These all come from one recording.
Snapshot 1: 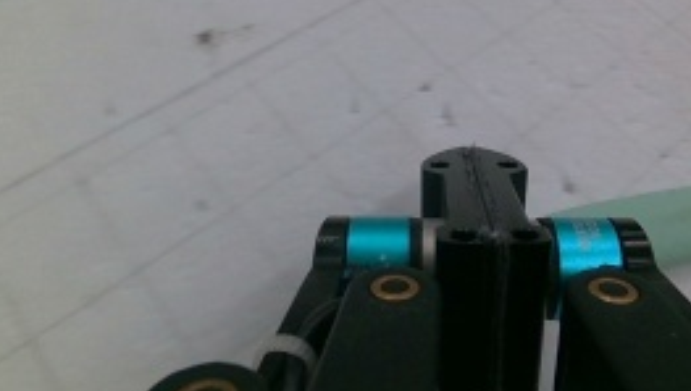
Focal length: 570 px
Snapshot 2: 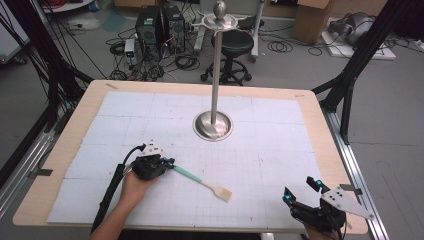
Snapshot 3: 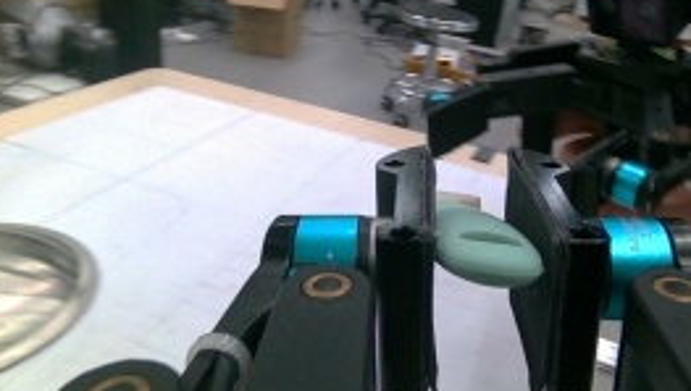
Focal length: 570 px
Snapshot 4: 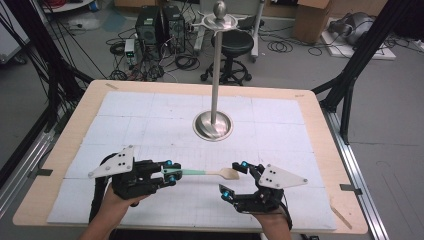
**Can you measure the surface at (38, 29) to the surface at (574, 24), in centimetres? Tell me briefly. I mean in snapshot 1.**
I get 13.1 cm.

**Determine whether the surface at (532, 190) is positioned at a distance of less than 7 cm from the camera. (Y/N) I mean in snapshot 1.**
N.

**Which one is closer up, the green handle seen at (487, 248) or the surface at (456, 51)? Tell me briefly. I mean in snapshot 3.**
Closer: the green handle seen at (487, 248)

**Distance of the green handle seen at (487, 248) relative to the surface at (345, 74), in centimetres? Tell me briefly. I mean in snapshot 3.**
Straight line: 288.0 cm.

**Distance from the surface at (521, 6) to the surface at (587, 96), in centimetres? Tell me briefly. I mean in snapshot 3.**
Estimated: 368.1 cm.

